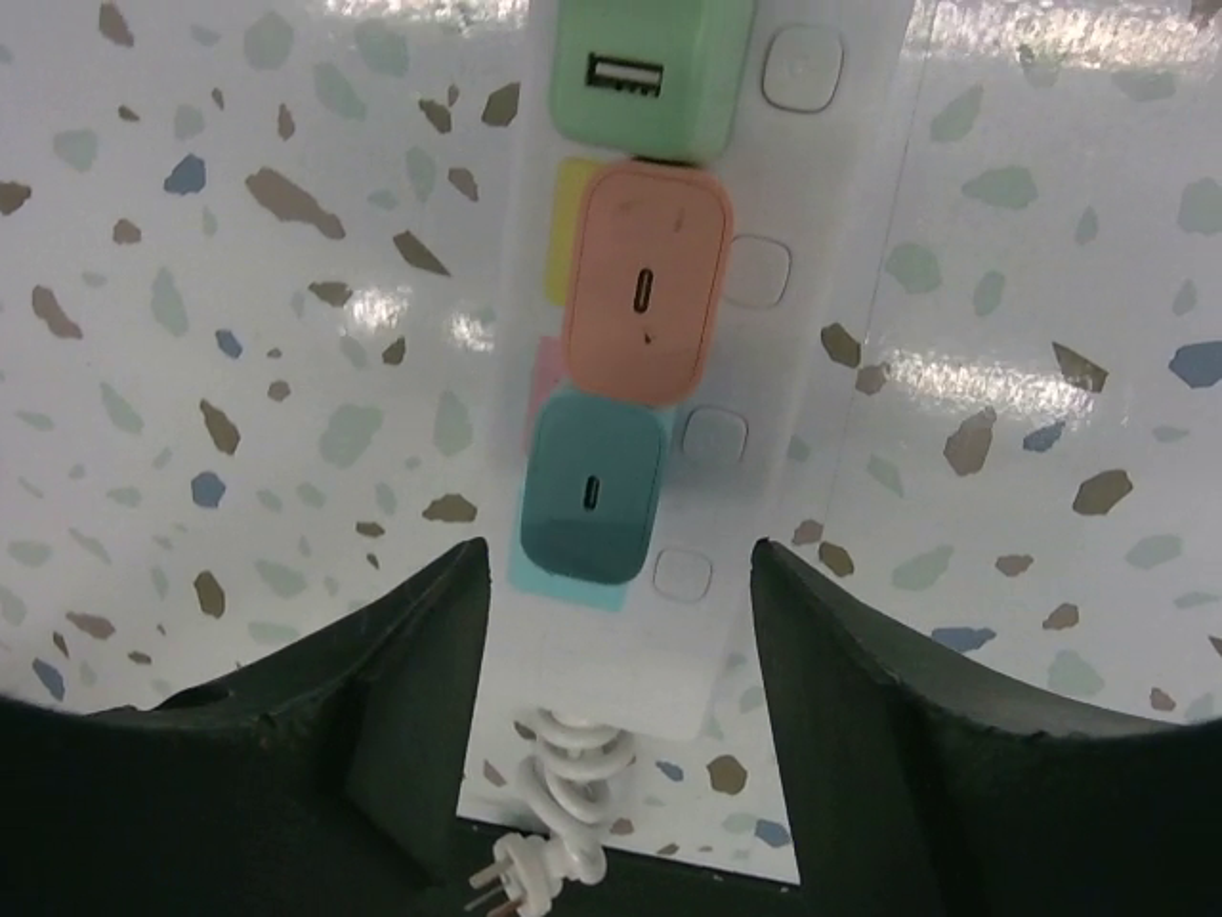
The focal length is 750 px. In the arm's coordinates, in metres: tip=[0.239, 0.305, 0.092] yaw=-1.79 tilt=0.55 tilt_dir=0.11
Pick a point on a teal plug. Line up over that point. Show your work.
Teal plug: at (596, 467)
Spot straight below the gripper: (621, 555)
Gap right in the picture ≈ -0.005 m
Gap up in the picture ≈ 0.018 m
Picture right, in the arm's axes = (cos(yaw), sin(yaw)) = (cos(-1.79), sin(-1.79)) = (-0.217, -0.976)
Picture up, in the arm's axes = (-sin(yaw), cos(yaw)) = (0.976, -0.217)
Move = gap right · picture right + gap up · picture up = -0.005 · (-0.217, -0.976) + 0.018 · (0.976, -0.217) = (0.019, 0.001) m
Target = tip + move = (0.239, 0.305) + (0.019, 0.001) = (0.258, 0.306) m
Length of the move = √(0.019² + 0.001²) = 0.019 m
Lined up before the move (within 0.02 m)? 0.019 < 0.02, so yes
